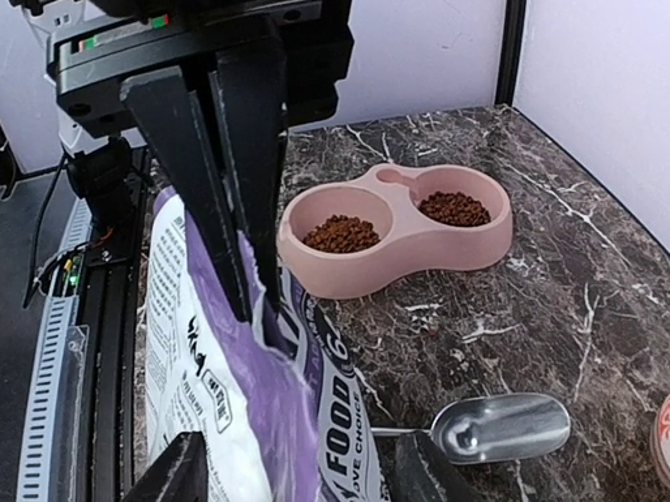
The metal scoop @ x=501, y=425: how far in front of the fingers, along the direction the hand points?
15.4 centimeters

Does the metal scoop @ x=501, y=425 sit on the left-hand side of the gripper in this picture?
no

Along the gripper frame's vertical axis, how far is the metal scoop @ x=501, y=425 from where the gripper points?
19.6 centimeters down

